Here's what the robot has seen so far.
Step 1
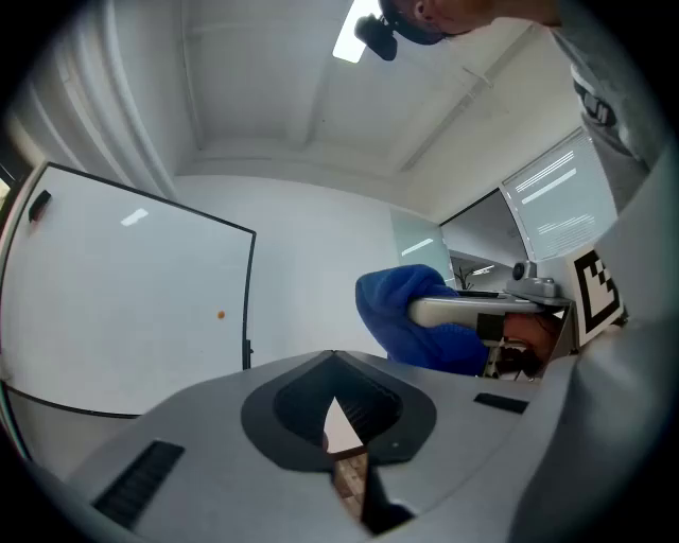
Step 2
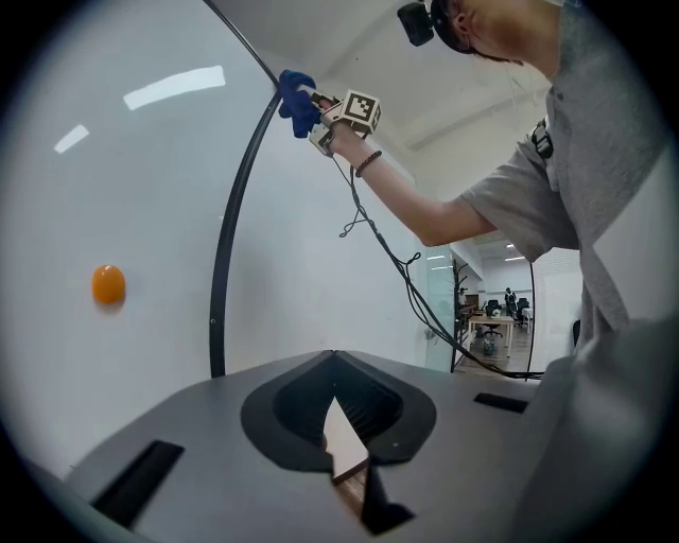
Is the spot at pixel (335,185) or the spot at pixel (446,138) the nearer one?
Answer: the spot at pixel (335,185)
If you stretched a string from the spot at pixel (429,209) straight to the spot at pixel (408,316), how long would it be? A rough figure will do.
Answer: around 101 cm
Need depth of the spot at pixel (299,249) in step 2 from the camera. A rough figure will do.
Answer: around 65 cm
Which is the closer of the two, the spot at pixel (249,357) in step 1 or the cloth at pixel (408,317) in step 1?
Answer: the cloth at pixel (408,317) in step 1
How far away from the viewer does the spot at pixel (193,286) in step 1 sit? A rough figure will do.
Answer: around 55 cm
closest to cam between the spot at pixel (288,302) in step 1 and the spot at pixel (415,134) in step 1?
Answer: the spot at pixel (288,302) in step 1
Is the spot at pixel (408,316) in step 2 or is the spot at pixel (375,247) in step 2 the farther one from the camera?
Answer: the spot at pixel (408,316) in step 2
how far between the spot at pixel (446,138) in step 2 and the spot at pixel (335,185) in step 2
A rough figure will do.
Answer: around 244 cm
